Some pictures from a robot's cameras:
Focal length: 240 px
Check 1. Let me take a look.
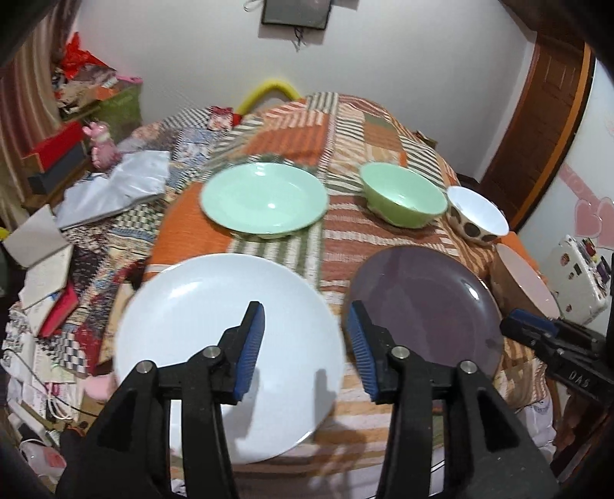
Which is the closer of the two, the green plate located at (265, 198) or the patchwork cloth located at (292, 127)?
It's the green plate.
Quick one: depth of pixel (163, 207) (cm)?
Its depth is about 52.9 centimeters.
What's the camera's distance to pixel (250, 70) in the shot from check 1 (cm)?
About 116.6 centimeters from the camera.
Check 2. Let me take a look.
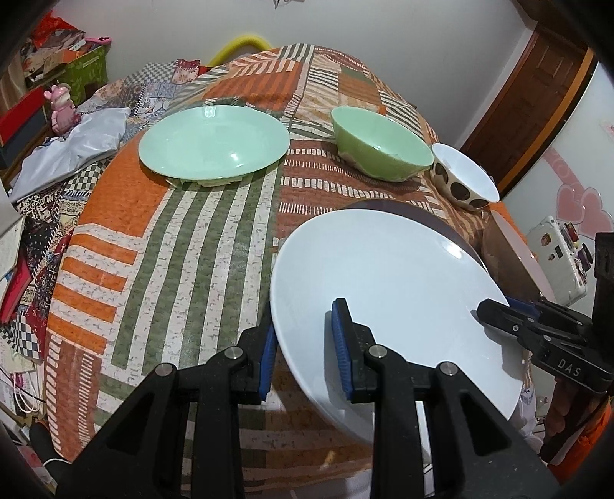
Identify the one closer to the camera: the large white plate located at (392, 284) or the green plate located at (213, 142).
The large white plate is closer.
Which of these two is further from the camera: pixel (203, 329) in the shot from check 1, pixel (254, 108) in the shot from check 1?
Probably pixel (254, 108) in the shot from check 1.
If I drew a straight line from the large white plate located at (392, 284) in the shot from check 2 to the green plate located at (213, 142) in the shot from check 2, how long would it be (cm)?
I'd say 24.5 centimeters.
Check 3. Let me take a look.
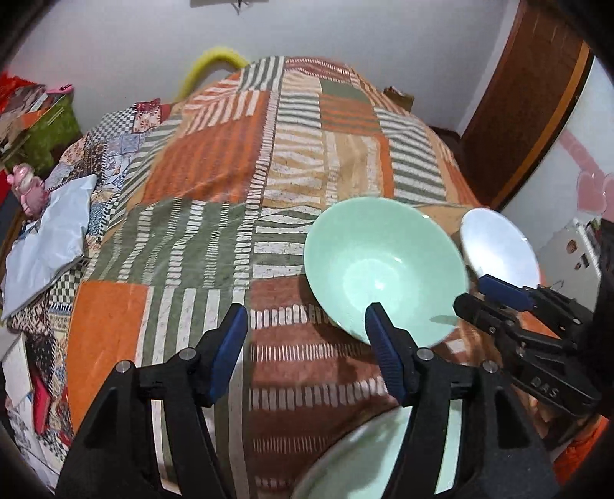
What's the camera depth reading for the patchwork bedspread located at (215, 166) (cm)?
27.9 centimeters from the camera.
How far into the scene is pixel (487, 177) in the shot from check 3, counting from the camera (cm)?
It's 153.7 centimeters away.
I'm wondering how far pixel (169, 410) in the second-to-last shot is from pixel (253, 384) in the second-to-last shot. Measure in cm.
Looks like 2.9 centimeters.
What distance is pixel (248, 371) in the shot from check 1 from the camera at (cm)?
The camera is 7.7 centimeters from pixel (248, 371) in the shot from check 1.
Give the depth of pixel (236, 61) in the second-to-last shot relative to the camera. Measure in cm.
It's roughly 48.2 centimeters from the lens.
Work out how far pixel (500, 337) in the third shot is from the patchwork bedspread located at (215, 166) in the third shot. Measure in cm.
That's roughly 33.7 centimeters.
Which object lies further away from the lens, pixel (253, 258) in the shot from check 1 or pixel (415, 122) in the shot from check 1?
Pixel (415, 122) in the shot from check 1.
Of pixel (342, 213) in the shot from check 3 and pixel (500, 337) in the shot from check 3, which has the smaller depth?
The nearer one is pixel (500, 337) in the shot from check 3.
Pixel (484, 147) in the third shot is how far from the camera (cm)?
Estimated at 150.8 centimeters.
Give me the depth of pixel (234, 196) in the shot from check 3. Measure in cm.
Maybe 27.3 centimeters.
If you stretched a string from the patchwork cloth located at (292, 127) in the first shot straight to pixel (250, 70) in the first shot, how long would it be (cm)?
Looks like 108.3 centimeters.
